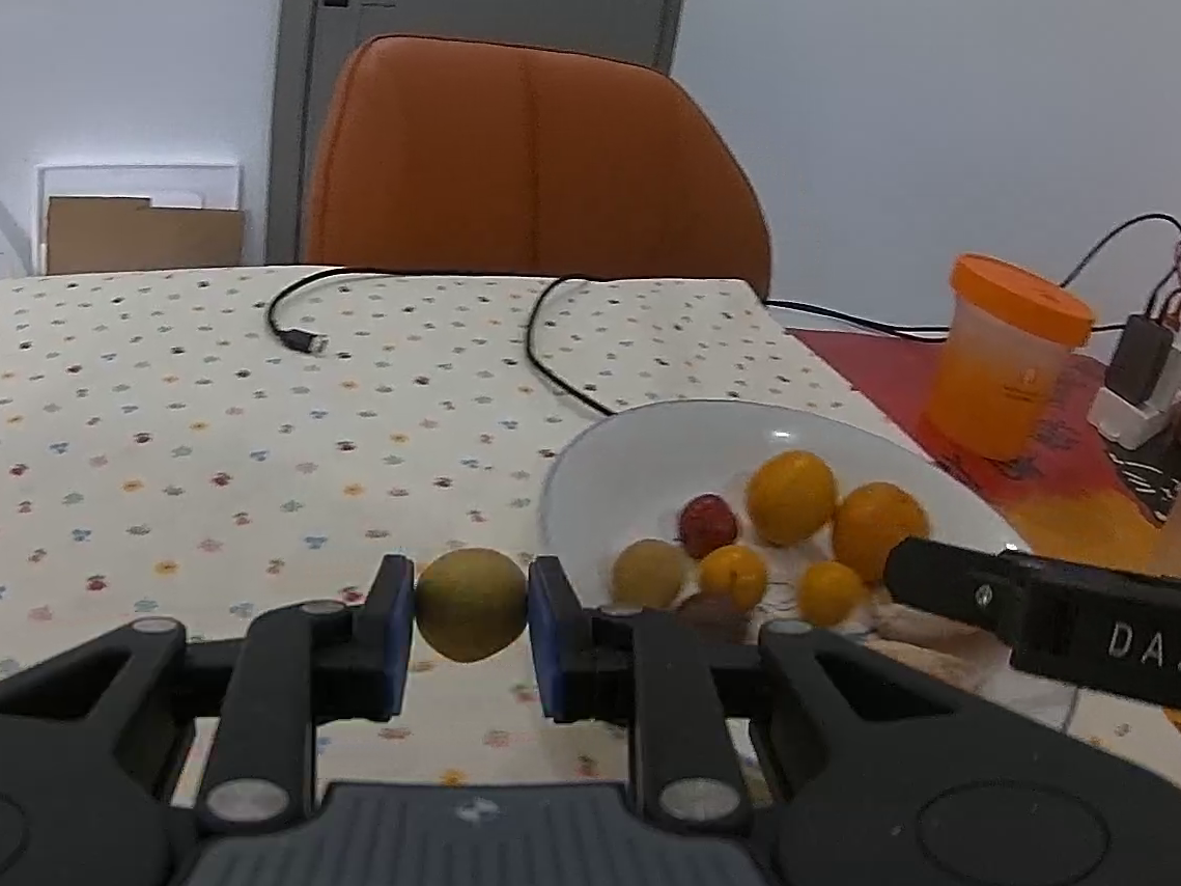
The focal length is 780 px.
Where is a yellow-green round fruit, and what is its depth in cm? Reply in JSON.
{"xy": [469, 596], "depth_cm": 14.0}
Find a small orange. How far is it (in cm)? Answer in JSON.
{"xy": [733, 572], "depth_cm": 24.4}
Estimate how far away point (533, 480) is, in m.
0.322
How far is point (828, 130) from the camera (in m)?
1.165
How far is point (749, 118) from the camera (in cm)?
139.0
